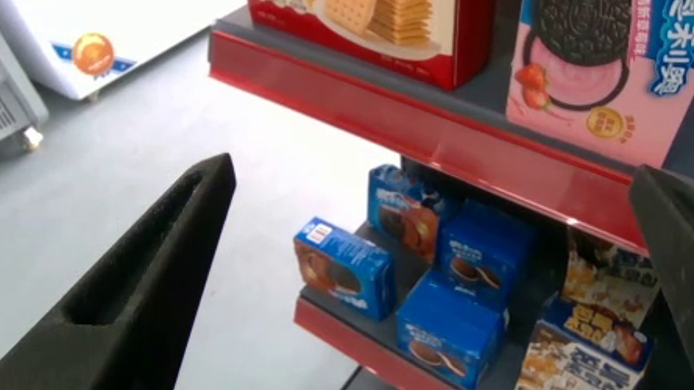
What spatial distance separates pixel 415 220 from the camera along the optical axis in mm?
694

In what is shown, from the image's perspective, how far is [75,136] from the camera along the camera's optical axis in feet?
5.874

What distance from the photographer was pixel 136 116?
6.026 ft

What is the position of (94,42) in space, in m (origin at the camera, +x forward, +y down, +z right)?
(1.864, -0.532, -0.877)

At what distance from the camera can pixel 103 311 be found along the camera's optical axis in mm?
88

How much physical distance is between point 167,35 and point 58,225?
0.915m

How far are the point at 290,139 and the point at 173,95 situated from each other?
0.516 m

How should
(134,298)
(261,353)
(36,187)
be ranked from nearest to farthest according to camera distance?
(134,298)
(261,353)
(36,187)

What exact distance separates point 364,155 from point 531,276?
101.0 centimetres

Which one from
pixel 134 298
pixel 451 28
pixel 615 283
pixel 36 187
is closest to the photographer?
pixel 134 298

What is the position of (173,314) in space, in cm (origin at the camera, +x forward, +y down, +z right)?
(9.8, 2.3, -3.2)

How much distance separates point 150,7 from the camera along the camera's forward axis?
1.972 m

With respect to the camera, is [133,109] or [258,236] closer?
[258,236]

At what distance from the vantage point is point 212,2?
2.172 meters

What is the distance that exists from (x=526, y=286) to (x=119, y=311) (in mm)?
650

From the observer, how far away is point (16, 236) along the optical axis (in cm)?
149.6

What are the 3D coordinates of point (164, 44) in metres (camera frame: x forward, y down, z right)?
(2.069, -0.590, -0.707)

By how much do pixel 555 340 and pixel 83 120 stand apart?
1804mm

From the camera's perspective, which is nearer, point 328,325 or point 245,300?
point 328,325

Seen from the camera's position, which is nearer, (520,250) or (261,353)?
(520,250)

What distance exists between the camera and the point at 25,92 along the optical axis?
5.375 ft

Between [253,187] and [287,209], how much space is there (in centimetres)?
14.3

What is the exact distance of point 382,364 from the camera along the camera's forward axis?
2.132 feet
